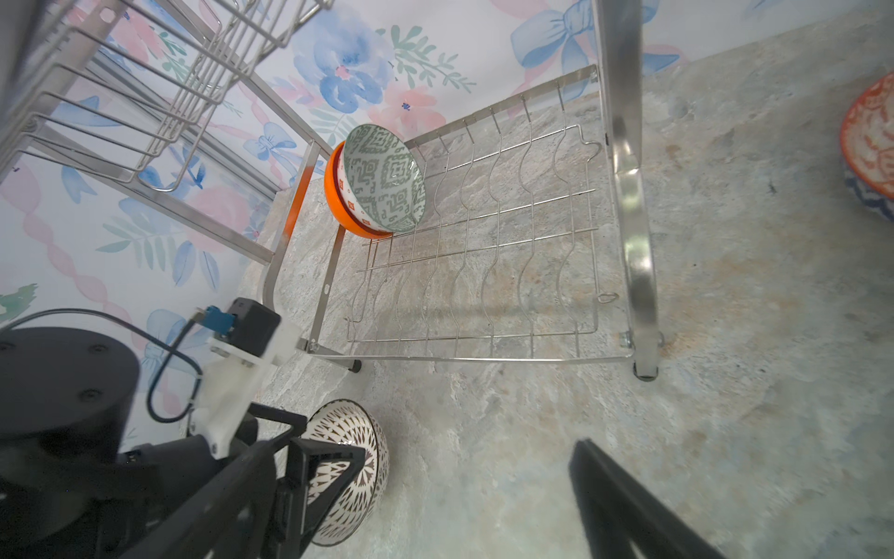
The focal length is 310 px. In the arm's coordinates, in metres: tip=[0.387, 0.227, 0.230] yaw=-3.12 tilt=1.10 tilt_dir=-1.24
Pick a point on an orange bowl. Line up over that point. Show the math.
Orange bowl: at (336, 204)
Spot straight below the gripper: (557, 470)
Error right in the picture: about -0.149 m
Error up in the picture: about 0.232 m
Picture right, in the arm's axes = (cos(yaw), sin(yaw)) = (cos(-3.12), sin(-3.12)) = (-1.000, -0.022)
Picture up, in the arm's axes = (-sin(yaw), cos(yaw)) = (0.022, -1.000)
Move = error right * picture right + error up * picture up = -0.149 * (-1.000, -0.022) + 0.232 * (0.022, -1.000) = (0.154, -0.229) m
New position = tip + move = (0.387, 0.227) + (0.154, -0.229) = (0.541, -0.002) m
Distance to move = sqrt(0.154^2 + (-0.229)^2) = 0.276 m
Already lined up (within 0.02 m)? 0.276 >= 0.02, so no
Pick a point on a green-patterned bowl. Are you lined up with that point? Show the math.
Green-patterned bowl: at (383, 173)
Spot straight below the gripper: (557, 470)
Error right in the picture: about -0.128 m
Error up in the picture: about 0.312 m
Picture right, in the arm's axes = (cos(yaw), sin(yaw)) = (cos(-3.12), sin(-3.12)) = (-1.000, -0.022)
Picture up, in the arm's axes = (-sin(yaw), cos(yaw)) = (0.022, -1.000)
Move = error right * picture right + error up * picture up = -0.128 * (-1.000, -0.022) + 0.312 * (0.022, -1.000) = (0.135, -0.309) m
New position = tip + move = (0.387, 0.227) + (0.135, -0.309) = (0.522, -0.082) m
Distance to move = sqrt(0.135^2 + (-0.309)^2) = 0.337 m
Lined up (within 0.02 m)? 0.337 >= 0.02, so no
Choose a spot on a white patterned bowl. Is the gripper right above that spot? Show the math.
White patterned bowl: at (342, 424)
Spot straight below the gripper: (557, 470)
Error right in the picture: about -0.205 m
Error up in the picture: about 0.045 m
Picture right, in the arm's axes = (cos(yaw), sin(yaw)) = (cos(-3.12), sin(-3.12)) = (-1.000, -0.022)
Picture up, in the arm's axes = (-sin(yaw), cos(yaw)) = (0.022, -1.000)
Move = error right * picture right + error up * picture up = -0.205 * (-1.000, -0.022) + 0.045 * (0.022, -1.000) = (0.206, -0.040) m
New position = tip + move = (0.387, 0.227) + (0.206, -0.040) = (0.593, 0.187) m
Distance to move = sqrt(0.206^2 + (-0.040)^2) = 0.210 m
Lined up (within 0.02 m)? 0.210 >= 0.02, so no
